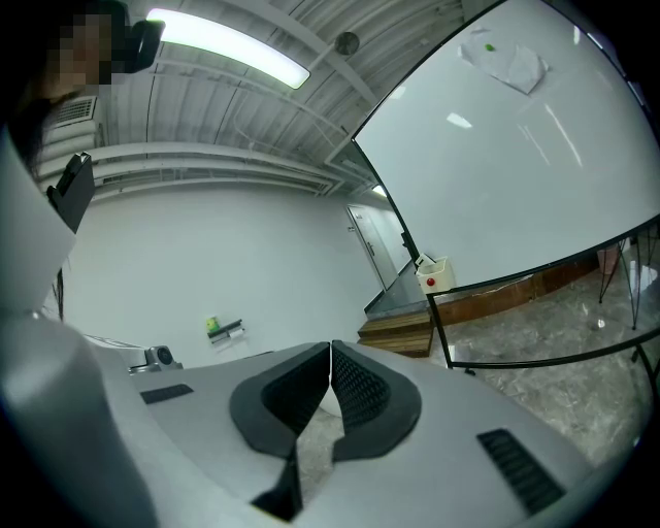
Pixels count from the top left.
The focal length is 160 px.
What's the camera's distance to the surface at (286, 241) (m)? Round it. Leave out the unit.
1.84
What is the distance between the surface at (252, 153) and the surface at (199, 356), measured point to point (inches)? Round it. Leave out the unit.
74
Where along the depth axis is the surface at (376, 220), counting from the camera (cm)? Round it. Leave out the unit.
386
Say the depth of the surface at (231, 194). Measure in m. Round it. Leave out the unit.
1.54
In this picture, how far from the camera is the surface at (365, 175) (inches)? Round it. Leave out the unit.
109
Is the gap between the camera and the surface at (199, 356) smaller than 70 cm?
No.
